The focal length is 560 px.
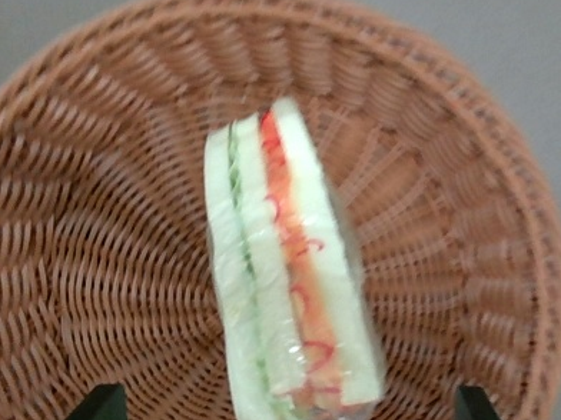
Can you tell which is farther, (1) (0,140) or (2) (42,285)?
(2) (42,285)

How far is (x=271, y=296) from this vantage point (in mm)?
197

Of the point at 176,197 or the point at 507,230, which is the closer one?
the point at 507,230

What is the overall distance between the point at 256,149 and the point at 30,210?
0.124 meters

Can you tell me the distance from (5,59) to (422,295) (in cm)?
25.2

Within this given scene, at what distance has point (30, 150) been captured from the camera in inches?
10.66

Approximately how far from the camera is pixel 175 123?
11.40 inches

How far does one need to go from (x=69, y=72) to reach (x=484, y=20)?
0.205 m

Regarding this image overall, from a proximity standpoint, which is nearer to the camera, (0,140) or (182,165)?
(0,140)

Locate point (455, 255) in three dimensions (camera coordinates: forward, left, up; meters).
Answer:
(0.283, -0.092, -0.024)

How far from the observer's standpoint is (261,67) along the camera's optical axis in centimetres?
27.2

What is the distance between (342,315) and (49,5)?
23.1cm

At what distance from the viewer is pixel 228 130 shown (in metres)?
0.257

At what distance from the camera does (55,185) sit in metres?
0.291

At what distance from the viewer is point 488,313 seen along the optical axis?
0.271 meters

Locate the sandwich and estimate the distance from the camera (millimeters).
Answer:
[285, 283], 198 millimeters

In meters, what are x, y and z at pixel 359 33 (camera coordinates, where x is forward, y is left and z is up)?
(0.235, -0.034, 0.075)

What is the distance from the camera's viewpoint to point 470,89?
0.233 m
